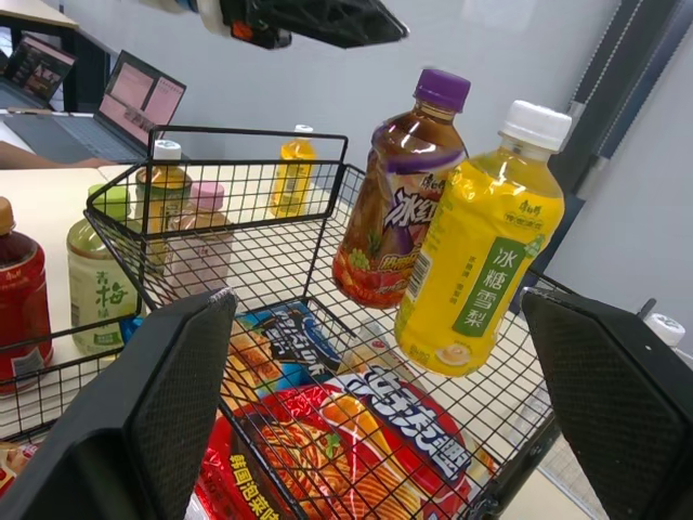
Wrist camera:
After mirroring the image left-to-right, would the white cap at <531, 124> sit to the left or right of the laptop?
left
To grab the laptop from the side while staying clear of the yellow bottle at <499, 213>, approach from its left or right side, camera's view?
left
Splitting the photo down the middle, which half would be safe to throw away if the yellow bottle at <499, 213> is needed, left or right?
left
If the white cap at <531, 124> is the target, which direction of camera turn would correct the aim, left or right?
right
